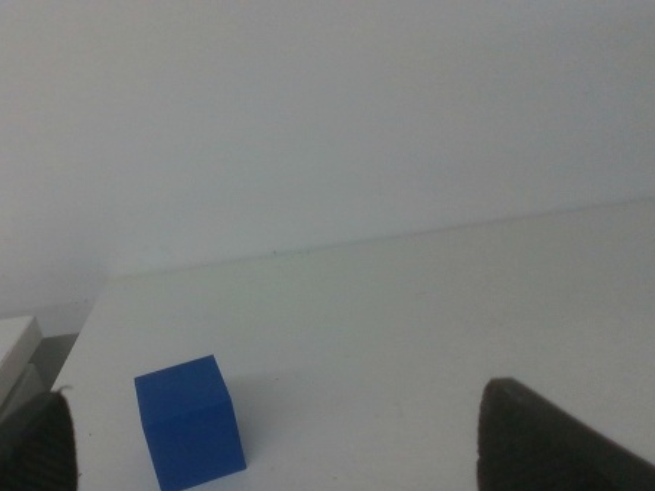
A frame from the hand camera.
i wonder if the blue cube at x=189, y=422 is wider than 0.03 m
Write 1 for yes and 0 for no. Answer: 1
